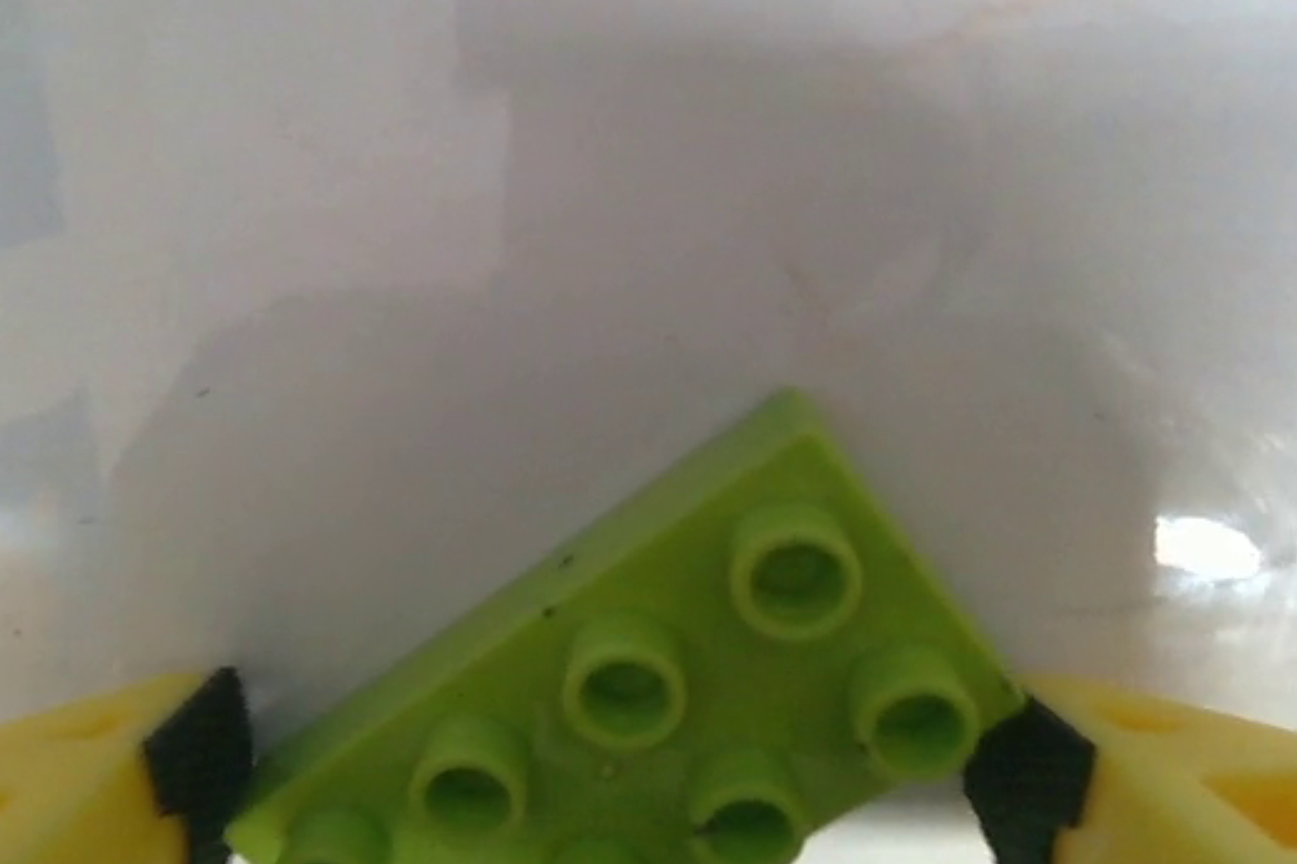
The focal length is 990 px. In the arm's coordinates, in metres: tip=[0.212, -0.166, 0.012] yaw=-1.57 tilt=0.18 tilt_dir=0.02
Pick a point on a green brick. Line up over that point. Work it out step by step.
Green brick: pixel (644, 755)
Where the gripper would land: (611, 718)
Gap right in the picture ≈ 0.003 m
Gap up in the picture ≈ 0.004 m
Picture right, in the arm's axes = (cos(yaw), sin(yaw)) = (cos(-1.57), sin(-1.57)) = (0.001, -1.000)
Picture up, in the arm's axes = (-sin(yaw), cos(yaw)) = (1.000, 0.001)
Move = gap right × picture right + gap up × picture up = 0.003 × (0.001, -1.000) + 0.004 × (1.000, 0.001) = (0.004, -0.003) m
Target = tip + move = (0.212, -0.166) + (0.004, -0.003) = (0.216, -0.169) m
Length of the move = √(0.004² + (-0.003)²) = 0.005 m
Lined up before the move (within 0.02 m)? 0.005 < 0.02, so yes
